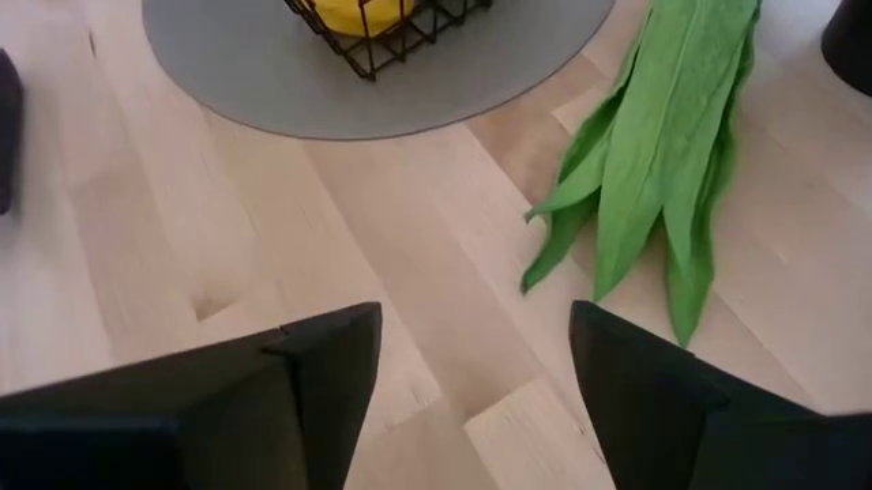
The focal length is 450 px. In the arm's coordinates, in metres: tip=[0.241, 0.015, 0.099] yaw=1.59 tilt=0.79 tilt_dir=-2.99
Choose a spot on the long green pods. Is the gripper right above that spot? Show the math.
Long green pods: at (654, 151)
Where the gripper would land: (488, 380)
Gap right in the picture ≈ 0.085 m
Gap up in the picture ≈ 0.098 m
Picture right, in the arm's axes = (cos(yaw), sin(yaw)) = (cos(1.59), sin(1.59)) = (-0.019, 1.000)
Picture up, in the arm's axes = (-sin(yaw), cos(yaw)) = (-1.000, -0.019)
Move = gap right × picture right + gap up × picture up = 0.085 × (-0.019, 1.000) + 0.098 × (-1.000, -0.019) = (-0.100, 0.083) m
Target = tip + move = (0.241, 0.015) + (-0.100, 0.083) = (0.141, 0.098) m
Distance to move = √((-0.100)² + 0.083²) = 0.130 m
Lined up (within 0.02 m)? 0.130 ≥ 0.02, so no
